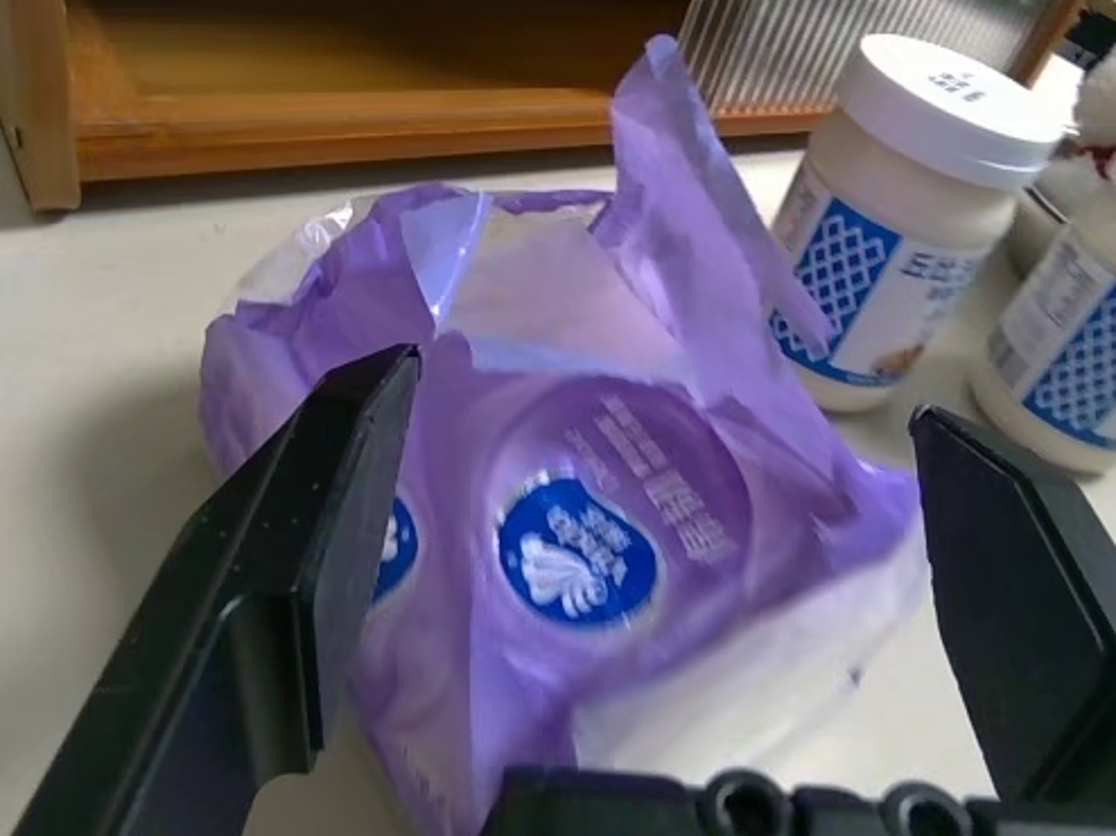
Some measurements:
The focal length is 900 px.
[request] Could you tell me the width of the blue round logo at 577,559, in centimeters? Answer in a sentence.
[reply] For the blue round logo at 577,559, the width is 2.5 centimeters.
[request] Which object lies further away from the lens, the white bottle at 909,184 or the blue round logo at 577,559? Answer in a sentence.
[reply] From the camera's viewpoint, the farther of the white bottle at 909,184 and the blue round logo at 577,559 is the white bottle.
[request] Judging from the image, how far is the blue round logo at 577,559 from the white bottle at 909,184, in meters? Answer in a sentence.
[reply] In the real scene, the blue round logo at 577,559 and the white bottle at 909,184 are separated by 0.130 meters, point to point.
